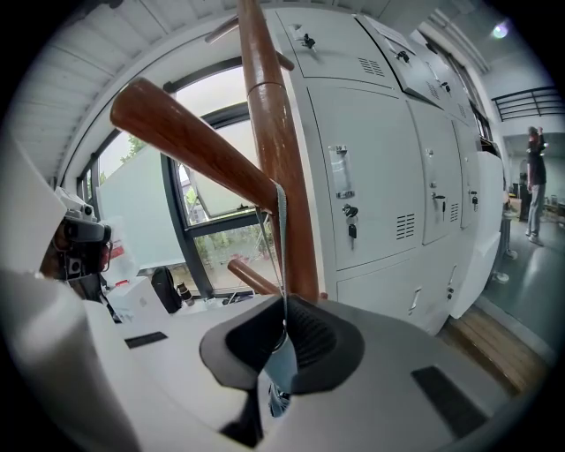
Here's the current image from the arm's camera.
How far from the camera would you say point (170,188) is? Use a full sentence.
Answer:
Looking through the camera, point (170,188) is about 86.6 centimeters away.
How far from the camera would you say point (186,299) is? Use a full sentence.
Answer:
Looking through the camera, point (186,299) is about 103.5 centimeters away.
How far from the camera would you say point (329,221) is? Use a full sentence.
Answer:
Looking through the camera, point (329,221) is about 27.2 centimeters away.
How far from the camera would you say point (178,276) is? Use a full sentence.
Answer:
Looking through the camera, point (178,276) is about 111.6 centimeters away.
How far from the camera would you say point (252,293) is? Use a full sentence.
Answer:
Looking through the camera, point (252,293) is about 116.7 centimeters away.
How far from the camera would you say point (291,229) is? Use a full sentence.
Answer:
Looking through the camera, point (291,229) is about 10.9 centimeters away.
